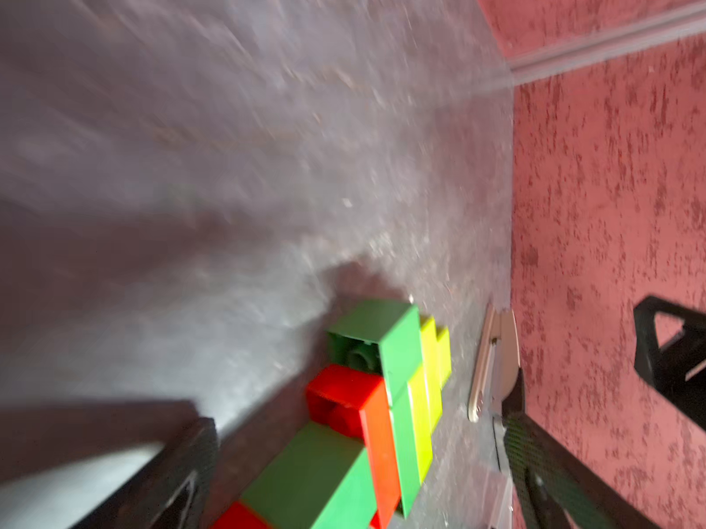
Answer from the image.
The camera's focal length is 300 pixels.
Input: From the camera's point of view, which is nearer: point (604,466) or point (500,118)?
Output: It looks like point (500,118) is nearer.
Input: Checking: how far is point (475,354) from my camera right now?
Output: 38.6 cm, roughly.
Input: Which is at less depth: point (687,341) or point (292,32)?
Output: The closer one is point (292,32).
Input: distance camera point (478,196)
Output: Somewhere near 36.9 cm.
Input: How far does the camera sit from point (38,25)?
Output: Approximately 6.6 cm.
